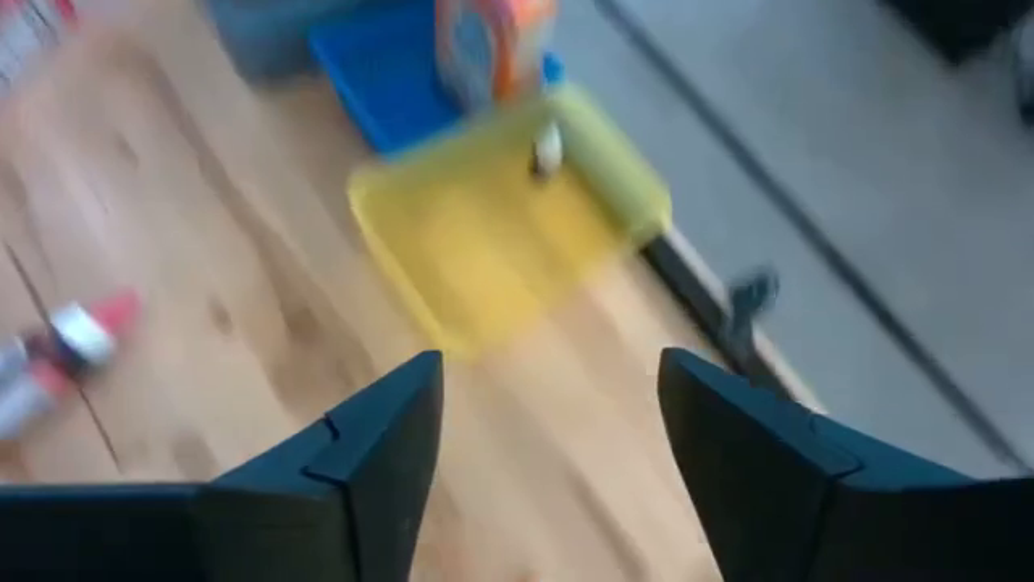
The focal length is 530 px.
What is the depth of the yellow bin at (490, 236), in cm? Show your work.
Real size ≈ 13.7 cm
Edges: (457, 132), (567, 291)
Size in the image = √((567 − 457)² + (291 − 132)²) = 193 px
Depth = focal length × real size ÷ size in the image = 530 × 13.7 ÷ 193 = 37.6 cm
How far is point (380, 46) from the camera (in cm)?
39.9
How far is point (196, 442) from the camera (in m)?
0.301
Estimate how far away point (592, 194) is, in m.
0.415
